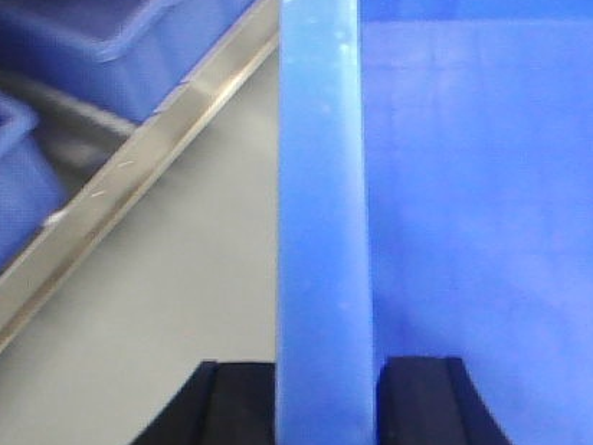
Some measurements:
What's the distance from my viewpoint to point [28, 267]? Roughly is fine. approx. 93 cm
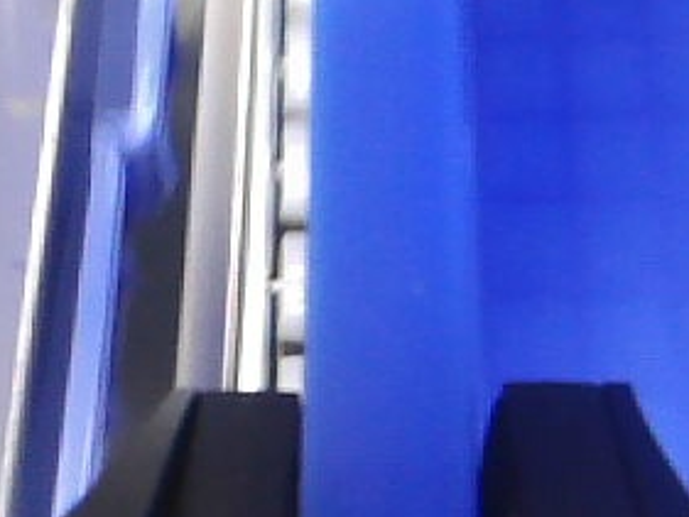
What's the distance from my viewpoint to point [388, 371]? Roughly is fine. approx. 10 cm
